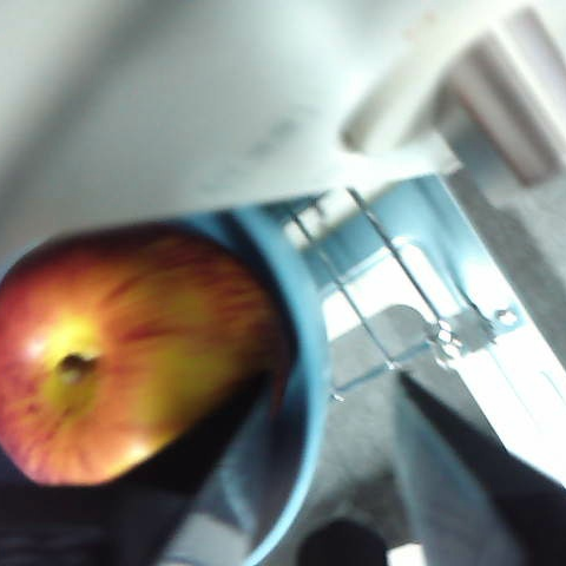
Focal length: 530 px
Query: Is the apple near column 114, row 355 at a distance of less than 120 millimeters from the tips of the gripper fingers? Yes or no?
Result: yes
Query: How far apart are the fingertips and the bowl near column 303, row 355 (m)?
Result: roughly 0.014 meters
